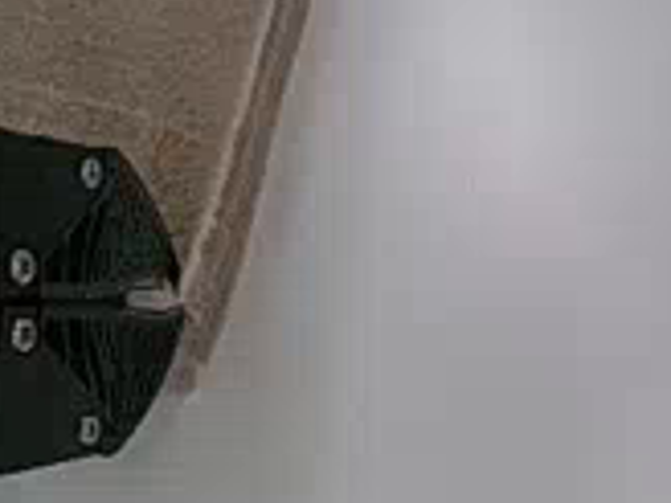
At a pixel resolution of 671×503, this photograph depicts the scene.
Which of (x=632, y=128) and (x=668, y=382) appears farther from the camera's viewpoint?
(x=632, y=128)

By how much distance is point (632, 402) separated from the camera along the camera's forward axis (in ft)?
1.002

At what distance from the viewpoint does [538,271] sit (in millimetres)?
320

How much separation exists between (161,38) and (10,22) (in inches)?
1.69

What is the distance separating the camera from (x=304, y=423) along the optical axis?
0.266 meters

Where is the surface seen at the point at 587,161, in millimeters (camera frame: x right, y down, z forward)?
(103, -37, 355)

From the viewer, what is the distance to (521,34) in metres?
0.377

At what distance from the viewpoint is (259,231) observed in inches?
11.51

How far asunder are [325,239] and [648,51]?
20.1cm

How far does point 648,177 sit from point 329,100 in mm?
140

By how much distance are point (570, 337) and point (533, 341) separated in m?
0.016

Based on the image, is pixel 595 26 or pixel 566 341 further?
pixel 595 26

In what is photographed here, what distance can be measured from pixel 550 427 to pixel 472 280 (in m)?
0.058

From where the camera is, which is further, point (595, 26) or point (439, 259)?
point (595, 26)

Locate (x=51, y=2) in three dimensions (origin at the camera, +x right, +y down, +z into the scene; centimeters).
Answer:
(-8.5, -7.6, 29.3)

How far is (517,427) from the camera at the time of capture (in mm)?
287

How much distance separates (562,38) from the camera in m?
0.385

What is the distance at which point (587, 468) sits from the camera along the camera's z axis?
0.944ft

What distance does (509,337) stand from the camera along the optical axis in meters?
0.302

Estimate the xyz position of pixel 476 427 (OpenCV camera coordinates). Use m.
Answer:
(0.046, 0.057, 0.283)

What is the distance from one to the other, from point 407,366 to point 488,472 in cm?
4.3
